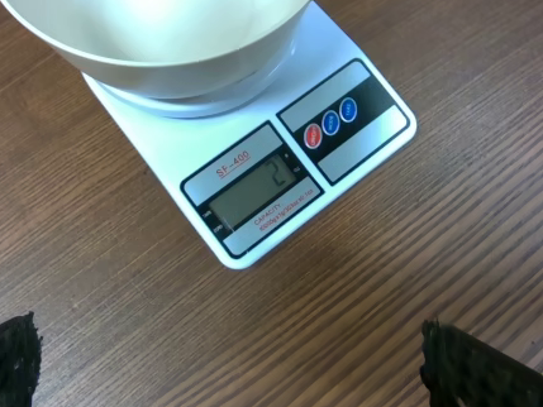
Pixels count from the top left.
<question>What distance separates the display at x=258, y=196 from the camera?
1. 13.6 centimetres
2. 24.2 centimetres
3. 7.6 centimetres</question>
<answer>2</answer>
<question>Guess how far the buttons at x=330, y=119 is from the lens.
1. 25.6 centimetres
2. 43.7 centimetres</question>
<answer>1</answer>
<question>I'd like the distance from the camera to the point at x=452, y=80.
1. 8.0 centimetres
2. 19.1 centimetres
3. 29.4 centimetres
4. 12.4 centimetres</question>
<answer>3</answer>
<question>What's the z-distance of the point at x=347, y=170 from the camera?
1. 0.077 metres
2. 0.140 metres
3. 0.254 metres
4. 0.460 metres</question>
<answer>3</answer>
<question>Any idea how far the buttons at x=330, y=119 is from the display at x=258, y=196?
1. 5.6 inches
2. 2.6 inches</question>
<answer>2</answer>
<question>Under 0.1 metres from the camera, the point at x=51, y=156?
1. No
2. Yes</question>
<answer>1</answer>
